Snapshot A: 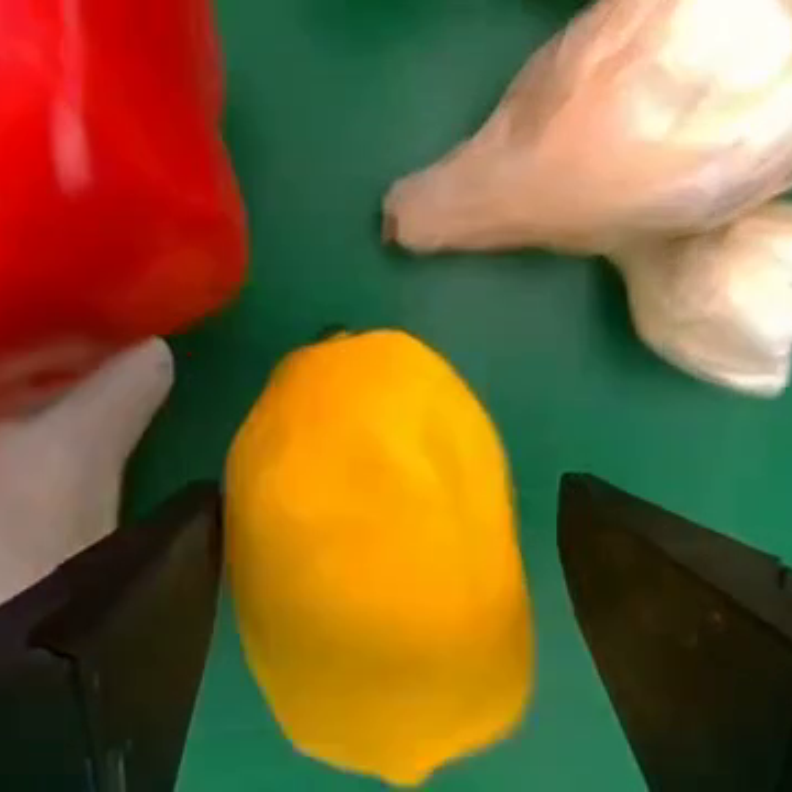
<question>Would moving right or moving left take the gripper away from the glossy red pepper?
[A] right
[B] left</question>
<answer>[A] right</answer>
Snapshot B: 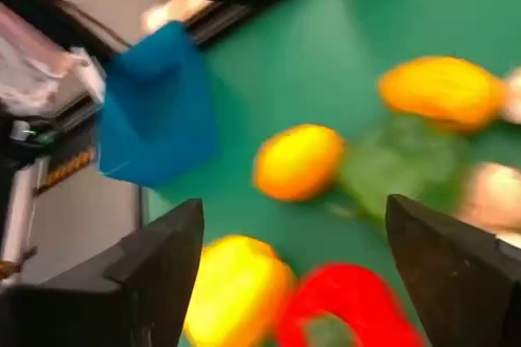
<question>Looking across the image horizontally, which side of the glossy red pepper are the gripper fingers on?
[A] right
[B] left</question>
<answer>[B] left</answer>
